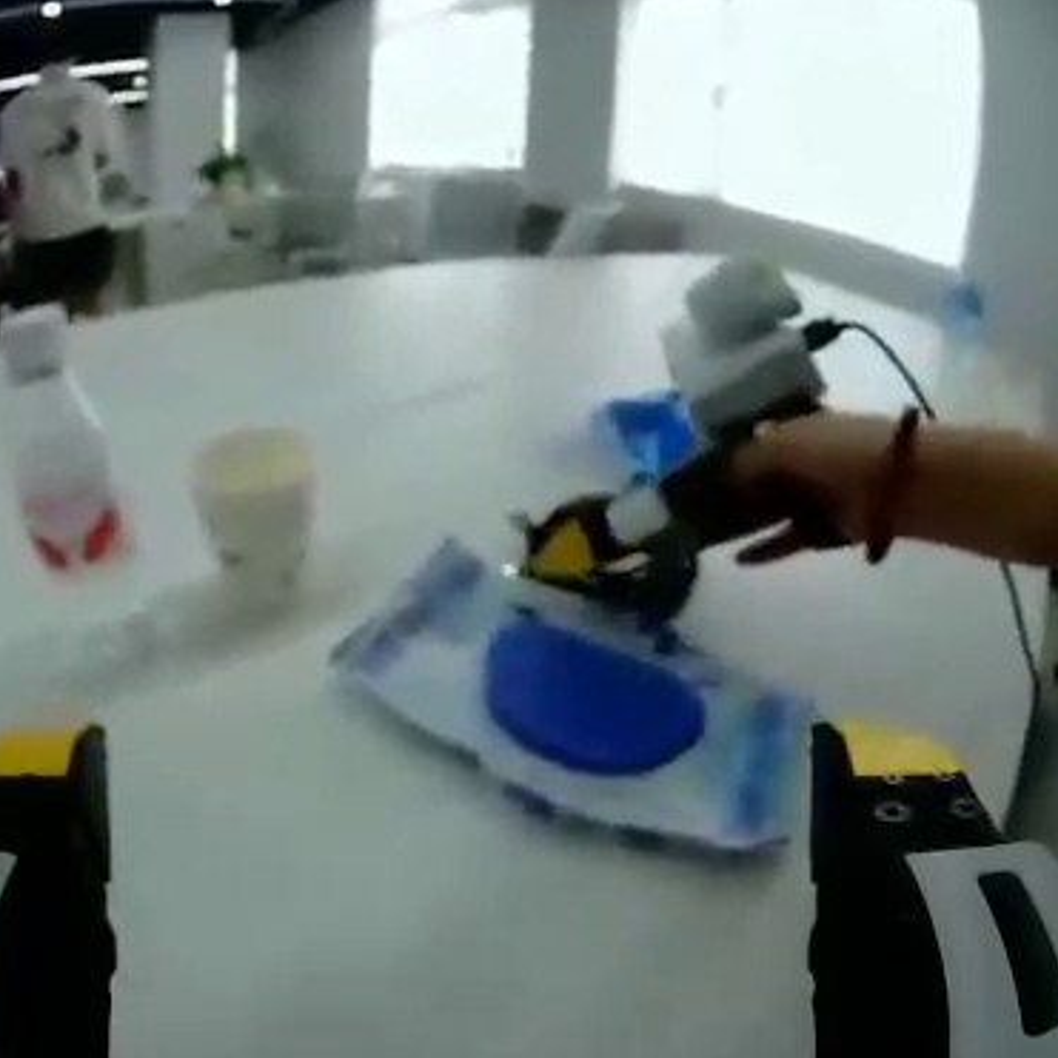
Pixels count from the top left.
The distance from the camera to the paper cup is 30.1cm.
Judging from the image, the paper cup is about 9.5cm long.
